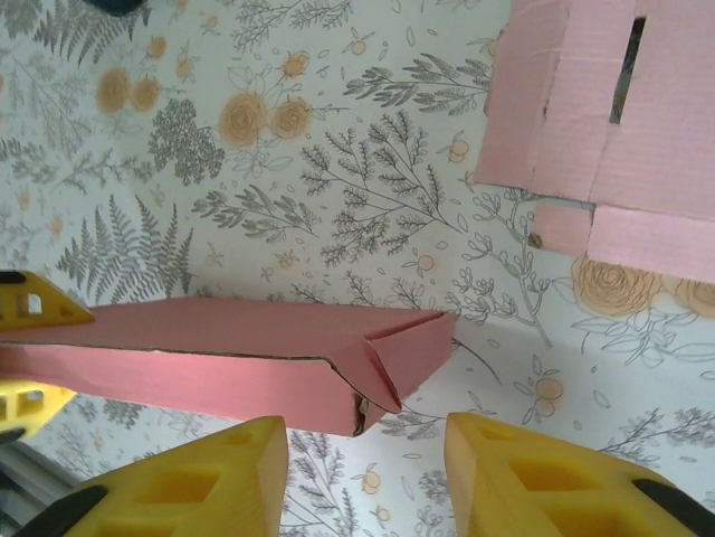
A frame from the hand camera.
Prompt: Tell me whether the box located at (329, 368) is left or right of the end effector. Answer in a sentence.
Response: The answer is left.

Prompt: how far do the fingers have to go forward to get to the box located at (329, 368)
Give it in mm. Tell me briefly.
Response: 34 mm more.

